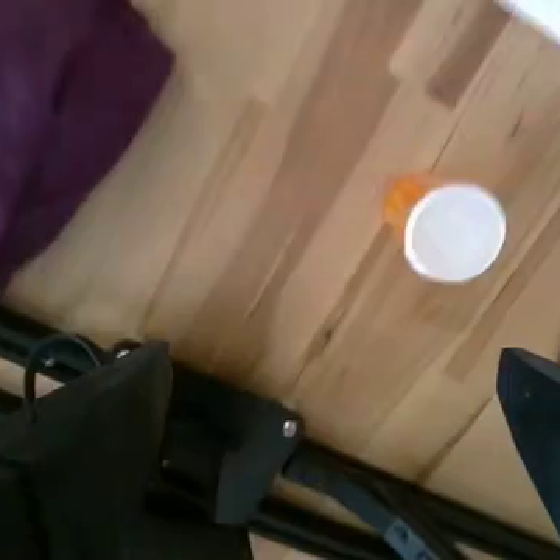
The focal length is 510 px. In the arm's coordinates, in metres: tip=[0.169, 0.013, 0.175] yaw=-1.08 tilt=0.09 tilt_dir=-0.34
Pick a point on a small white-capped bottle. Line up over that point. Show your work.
Small white-capped bottle: pixel (455, 234)
Where the gripper would land: (293, 223)
Offset right in the image ≈ 0.072 m
Offset up in the image ≈ 0.006 m (as if seen from straight overhead; perspective puts the point's pixel below the landing spot)
Image right, in the arm's axes = (cos(yaw), sin(yaw)) = (cos(-1.08), sin(-1.08)) = (0.471, -0.882)
Image up, in the arm's axes = (-sin(yaw), cos(yaw)) = (0.882, 0.471)
Move = offset right × image right + offset up × image up = 0.072 × (0.471, -0.882) + 0.006 × (0.882, 0.471) = (0.039, -0.061) m
Target = tip + move = (0.169, 0.013) + (0.039, -0.061) = (0.208, -0.048) m
Length of the move = √(0.039² + (-0.061)²) = 0.072 m
Lined up before moving (within 0.02 m)? 0.072 ≥ 0.02, so no
